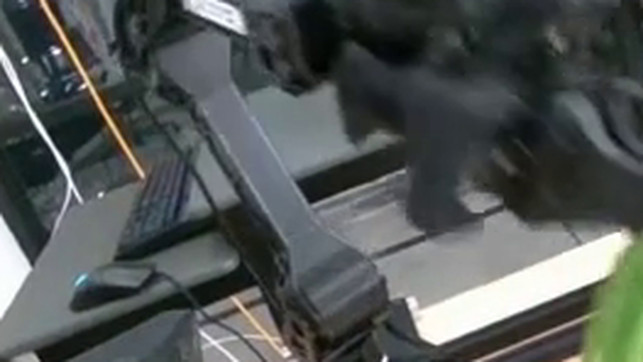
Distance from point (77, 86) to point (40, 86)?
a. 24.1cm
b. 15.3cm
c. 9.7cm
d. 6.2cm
b. 15.3cm
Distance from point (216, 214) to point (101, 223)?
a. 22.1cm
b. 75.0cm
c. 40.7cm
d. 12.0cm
c. 40.7cm
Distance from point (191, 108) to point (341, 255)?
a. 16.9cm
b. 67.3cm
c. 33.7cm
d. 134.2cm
a. 16.9cm
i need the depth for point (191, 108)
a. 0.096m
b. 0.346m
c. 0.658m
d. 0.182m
c. 0.658m
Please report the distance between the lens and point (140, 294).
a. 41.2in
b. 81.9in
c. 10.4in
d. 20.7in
a. 41.2in
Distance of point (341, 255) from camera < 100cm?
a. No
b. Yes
b. Yes
